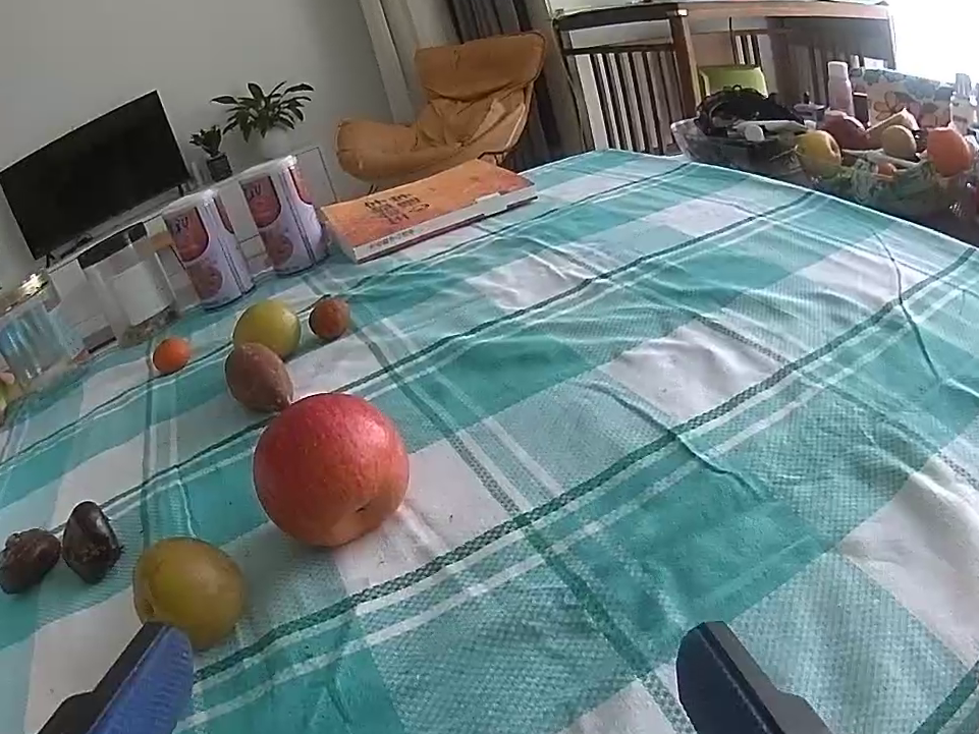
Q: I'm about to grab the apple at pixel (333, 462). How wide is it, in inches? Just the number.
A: 2.6
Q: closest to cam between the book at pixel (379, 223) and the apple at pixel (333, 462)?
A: apple
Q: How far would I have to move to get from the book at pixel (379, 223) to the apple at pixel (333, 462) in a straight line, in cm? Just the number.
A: 43.6
